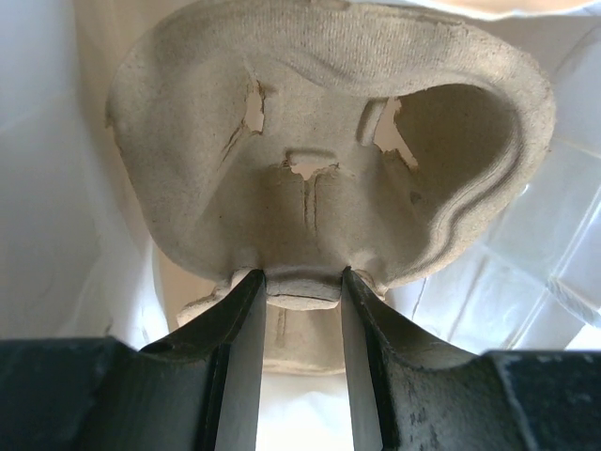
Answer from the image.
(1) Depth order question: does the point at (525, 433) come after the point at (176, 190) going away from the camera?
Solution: No.
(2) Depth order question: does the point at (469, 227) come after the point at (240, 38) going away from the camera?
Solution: Yes.
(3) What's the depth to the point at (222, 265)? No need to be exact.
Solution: About 134 millimetres.
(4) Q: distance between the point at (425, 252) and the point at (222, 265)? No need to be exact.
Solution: About 73 millimetres.
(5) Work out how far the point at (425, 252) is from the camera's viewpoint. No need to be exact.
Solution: About 128 millimetres.
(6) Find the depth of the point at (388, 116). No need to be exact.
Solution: About 130 millimetres.
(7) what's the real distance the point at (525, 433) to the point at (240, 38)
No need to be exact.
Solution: About 75 millimetres.
